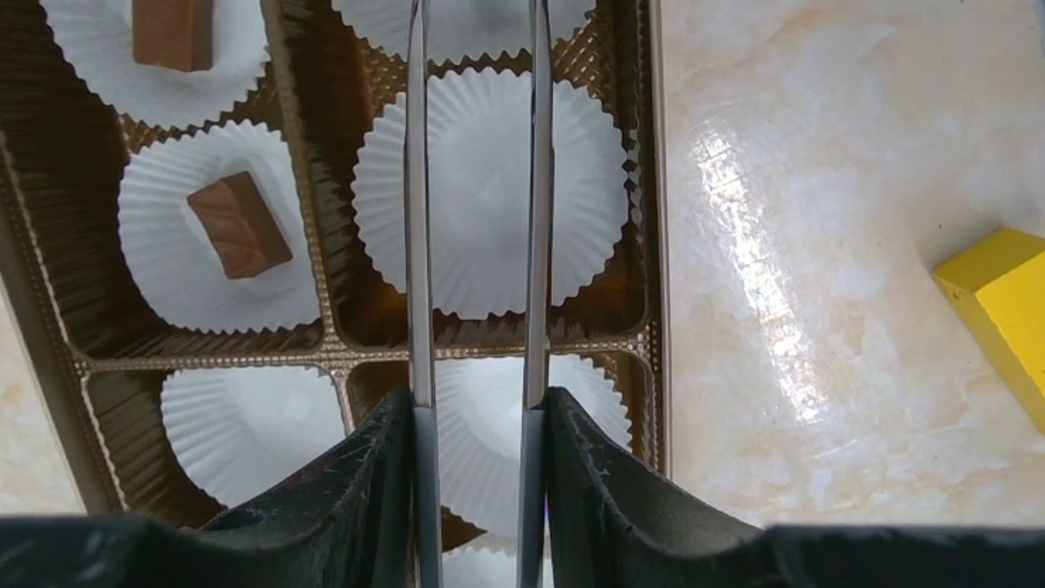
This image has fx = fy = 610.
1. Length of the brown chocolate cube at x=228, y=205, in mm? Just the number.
34
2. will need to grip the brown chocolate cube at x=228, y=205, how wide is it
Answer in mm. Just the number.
23
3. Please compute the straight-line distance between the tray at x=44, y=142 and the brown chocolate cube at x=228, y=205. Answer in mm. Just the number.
57
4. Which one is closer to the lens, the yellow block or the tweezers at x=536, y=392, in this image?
tweezers
